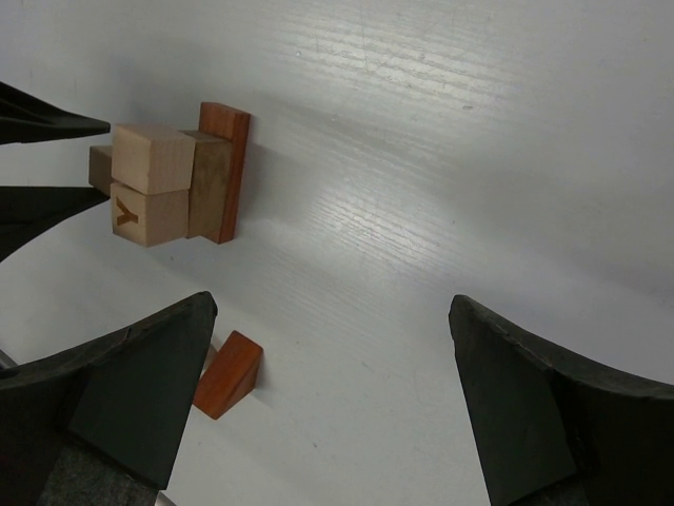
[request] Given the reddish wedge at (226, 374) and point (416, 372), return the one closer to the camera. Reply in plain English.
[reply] Between the reddish wedge at (226, 374) and point (416, 372), the lens is nearest to point (416, 372).
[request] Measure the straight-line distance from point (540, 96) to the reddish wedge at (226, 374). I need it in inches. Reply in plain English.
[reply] The Euclidean distance from point (540, 96) to the reddish wedge at (226, 374) measures 10.5 inches.
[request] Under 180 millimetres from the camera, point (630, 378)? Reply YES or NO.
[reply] YES
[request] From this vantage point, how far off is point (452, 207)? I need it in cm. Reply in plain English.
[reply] In this image, the depth of point (452, 207) is roughly 21.6 centimetres.
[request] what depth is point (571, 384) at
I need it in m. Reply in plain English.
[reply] Relative to the camera, point (571, 384) sits at a depth of 0.071 metres.
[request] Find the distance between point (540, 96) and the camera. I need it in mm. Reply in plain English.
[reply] The distance from the camera to point (540, 96) is 184 millimetres.
